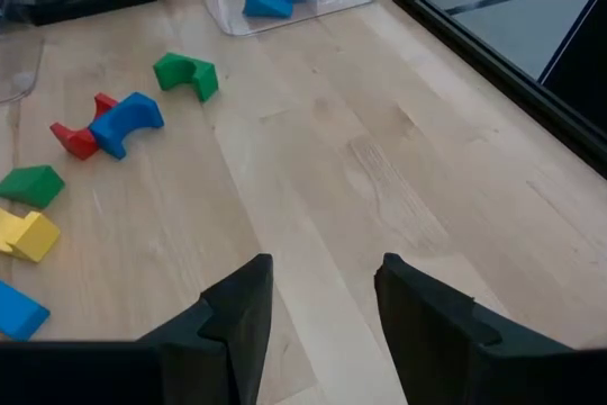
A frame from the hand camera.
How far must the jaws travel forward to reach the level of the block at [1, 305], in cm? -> 11.3 cm
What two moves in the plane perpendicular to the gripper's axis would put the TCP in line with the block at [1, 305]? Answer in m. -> 0.214 m to the left, 0.098 m down
